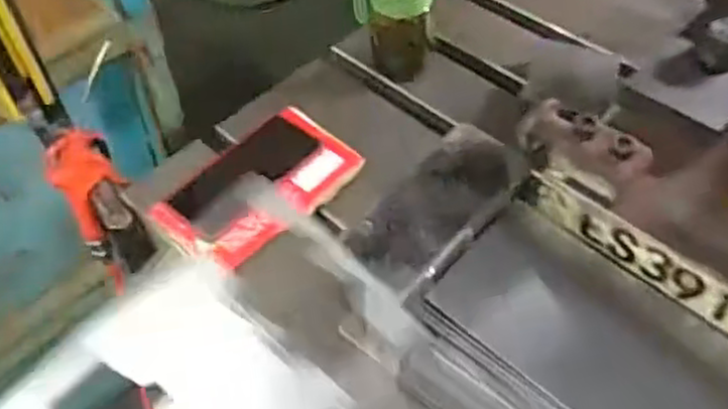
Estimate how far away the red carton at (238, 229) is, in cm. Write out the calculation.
Edges: (176, 246), (334, 134)
Actual span ≈ 19.7 cm
Apparent span = √((334 - 176)² + (246 - 134)²) = 194 px
Focal length ≈ 750 px
Depth = focal length · actual span / apparent span = 750 · 19.7 / 194 = 76.2 cm
